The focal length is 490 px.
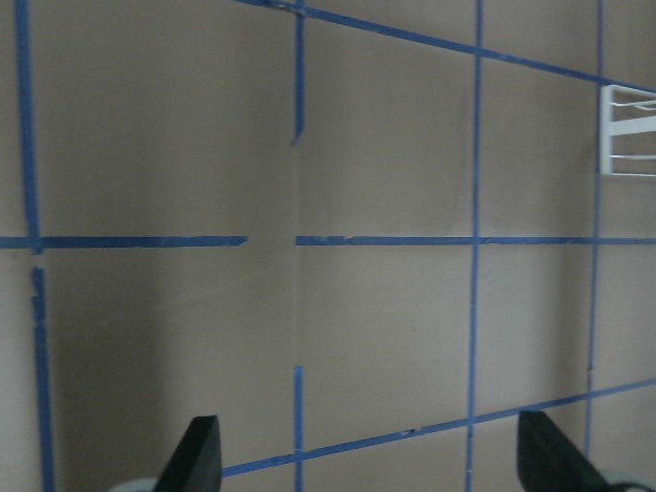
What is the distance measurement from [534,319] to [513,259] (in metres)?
0.098

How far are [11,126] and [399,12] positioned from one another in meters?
0.409

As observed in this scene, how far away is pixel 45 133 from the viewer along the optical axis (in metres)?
0.409

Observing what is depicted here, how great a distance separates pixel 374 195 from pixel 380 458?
1.038 feet

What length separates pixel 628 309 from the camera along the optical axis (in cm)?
77.8

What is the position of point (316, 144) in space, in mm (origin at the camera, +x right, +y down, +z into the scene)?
(-12, -108, 519)

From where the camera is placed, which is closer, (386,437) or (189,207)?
(189,207)

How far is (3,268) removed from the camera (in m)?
0.402

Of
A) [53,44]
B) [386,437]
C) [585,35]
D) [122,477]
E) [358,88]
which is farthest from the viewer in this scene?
[585,35]

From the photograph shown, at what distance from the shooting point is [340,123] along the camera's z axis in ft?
1.740

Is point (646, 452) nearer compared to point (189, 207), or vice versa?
point (189, 207)

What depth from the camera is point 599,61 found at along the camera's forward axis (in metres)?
0.710

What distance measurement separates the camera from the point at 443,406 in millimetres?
623

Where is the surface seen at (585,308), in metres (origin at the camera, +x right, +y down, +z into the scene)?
(0.388, 0.095, 0.734)

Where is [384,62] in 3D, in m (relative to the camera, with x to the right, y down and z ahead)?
(0.064, -0.207, 0.549)

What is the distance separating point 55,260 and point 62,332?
0.063 m

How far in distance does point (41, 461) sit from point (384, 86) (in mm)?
503

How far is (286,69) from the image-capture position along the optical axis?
1.636ft

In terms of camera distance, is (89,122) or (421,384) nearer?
(89,122)

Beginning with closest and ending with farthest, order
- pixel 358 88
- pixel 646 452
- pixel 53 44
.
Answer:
pixel 53 44
pixel 358 88
pixel 646 452

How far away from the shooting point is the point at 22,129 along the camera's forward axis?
15.78 inches

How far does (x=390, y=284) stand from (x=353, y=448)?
0.644 ft

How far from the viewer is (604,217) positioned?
0.738 m
